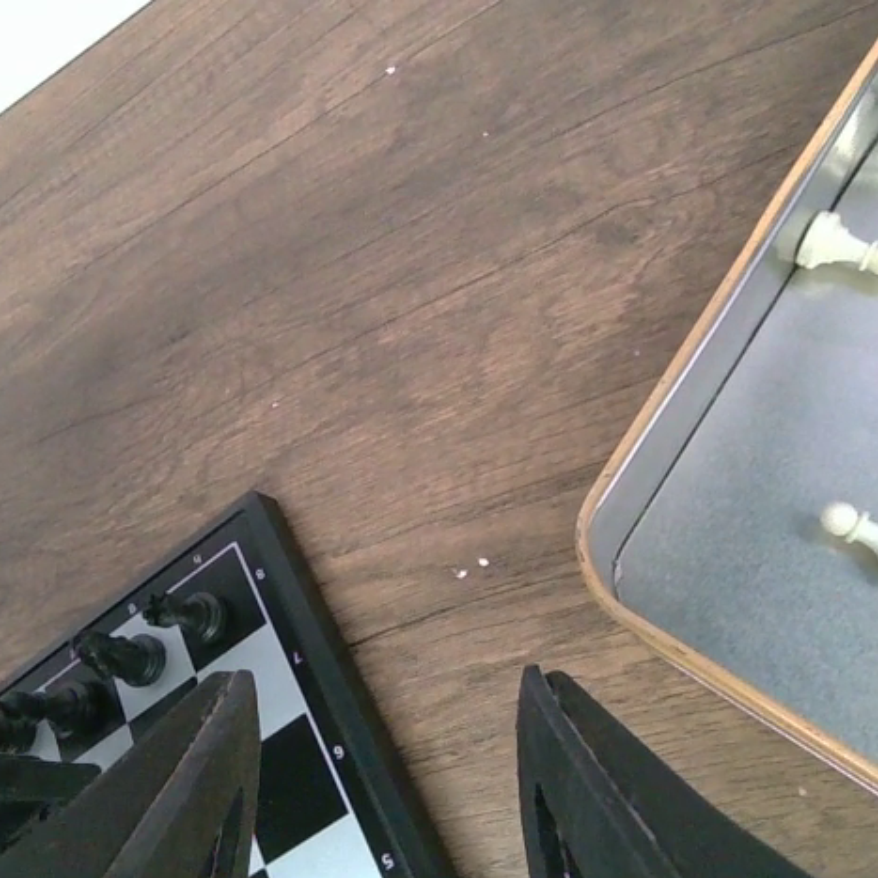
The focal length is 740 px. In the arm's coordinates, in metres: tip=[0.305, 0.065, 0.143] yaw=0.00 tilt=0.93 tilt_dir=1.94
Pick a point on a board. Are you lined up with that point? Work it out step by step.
Board: pixel (346, 831)
Spot straight below the gripper: (589, 740)
Error right in the picture ≈ -0.067 m
Error up in the picture ≈ -0.024 m
Picture right, in the arm's axes = (cos(yaw), sin(yaw)) = (cos(0.00), sin(0.00)) = (1.000, 0.000)
Picture up, in the arm's axes = (-sin(yaw), cos(yaw)) = (0.000, 1.000)
Move = error right × picture right + error up × picture up = -0.067 × (1.000, 0.000) + (-0.024) × (0.000, 1.000) = (-0.067, -0.024) m
New position = tip + move = (0.305, 0.065) + (-0.067, -0.024) = (0.238, 0.041) m
Distance to move = √((-0.067)² + (-0.024)²) = 0.071 m
Lined up (within 0.02 m)? 0.071 ≥ 0.02, so no
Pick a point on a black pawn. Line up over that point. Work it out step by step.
Black pawn: pixel (200, 611)
Spot straight below the gripper: (589, 740)
Error right in the picture ≈ -0.116 m
Error up in the picture ≈ 0.040 m
Picture right, in the arm's axes = (cos(yaw), sin(yaw)) = (cos(0.00), sin(0.00)) = (1.000, 0.000)
Picture up, in the arm's axes = (-sin(yaw), cos(yaw)) = (0.000, 1.000)
Move = error right × picture right + error up × picture up = -0.116 × (1.000, 0.000) + 0.040 × (0.000, 1.000) = (-0.116, 0.040) m
New position = tip + move = (0.305, 0.065) + (-0.116, 0.040) = (0.189, 0.105) m
Distance to move = √((-0.116)² + 0.040²) = 0.123 m
Lined up before moving (within 0.02 m)? 0.123 ≥ 0.02, so no
